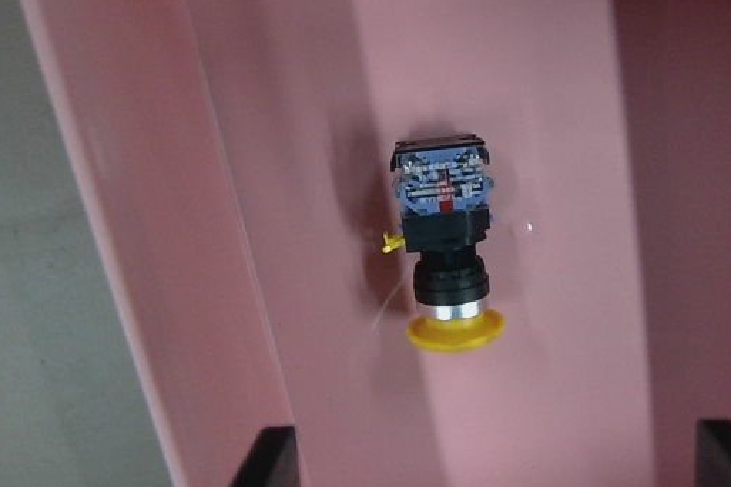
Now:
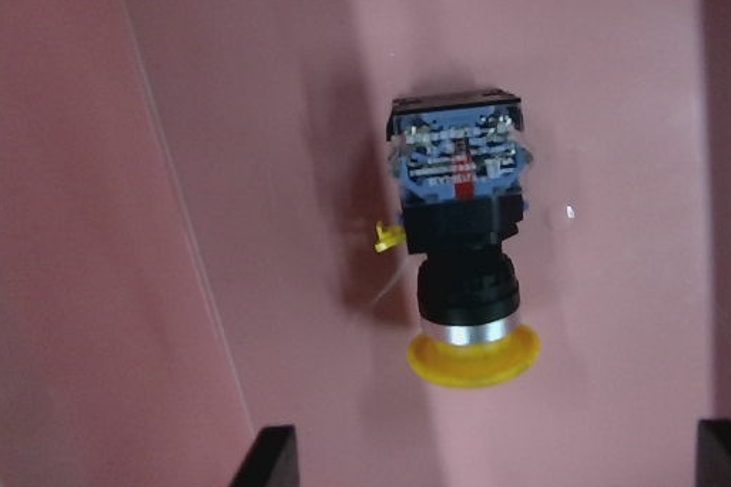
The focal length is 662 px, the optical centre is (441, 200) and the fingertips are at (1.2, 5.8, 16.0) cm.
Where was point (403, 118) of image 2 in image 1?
[403, 156]
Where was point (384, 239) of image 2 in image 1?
[389, 244]
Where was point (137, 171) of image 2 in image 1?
[214, 196]
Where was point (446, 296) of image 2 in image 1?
[434, 284]
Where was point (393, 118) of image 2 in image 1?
[396, 156]
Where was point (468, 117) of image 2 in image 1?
[448, 155]
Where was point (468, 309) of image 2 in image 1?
[449, 293]
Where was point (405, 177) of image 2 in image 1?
[404, 197]
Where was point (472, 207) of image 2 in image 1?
[452, 218]
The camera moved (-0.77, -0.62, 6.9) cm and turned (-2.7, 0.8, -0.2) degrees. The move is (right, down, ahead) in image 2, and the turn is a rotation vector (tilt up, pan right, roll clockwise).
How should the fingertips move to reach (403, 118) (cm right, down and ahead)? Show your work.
Match in image 1: (403, 156)
Lens distortion: small
Without the rotation = (403, 156) rotated by (2.7, -0.8, 0.2) degrees = (394, 124)
Shift in x = 394 - 403 = -9 px, too small to triangulate
Estimated depth ~ 16.8 cm
Right of the camera = (x - centre x) * depth / focal length = (403 - 441) * 16.8 / 662 = -1.0 cm
Down from the camera = (y - centre y) * depth / focal length = (118 - 200) * 16.8 / 662 = -2.1 cm
Offset = (right, down, depth) - fingertips = (-1.0, -2.1, 16.8) - (1.2, 5.8, 16.0) = (-2.2, -7.9, 0.8) cm
Is that point where the fingertips would close? no
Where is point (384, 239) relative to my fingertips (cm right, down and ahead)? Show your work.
Match in image 1: (389, 244)
Lens distortion: small
Without the rotation = (389, 244) rotated by (2.7, -0.8, 0.2) degrees = (380, 213)
Shift in y = 213 - 239 = -26 px
Pixels from centre = 213 - 200 = 13 px
Depth = (focal length * move down - pixels from centre * move ahead) / shift = (662 * (-0.62) - 13 * 6.9) / (-26) = (-410.44 - 89.7) / (-26) = -500.14 / (-26) = 19.2 cm
Right of the camera = (x - centre x) * depth / focal length = (384 - 441) * 19.2 / 662 = -1.7 cm
Down from the camera = (y - centre y) * depth / focal length = (239 - 200) * 19.2 / 662 = 1.1 cm
Offset = (right, down, depth) - fingertips = (-1.7, 1.1, 19.2) - (1.2, 5.8, 16.0) = (-2.9, -4.7, 3.2) cm
Is that point where the fingertips would close? no
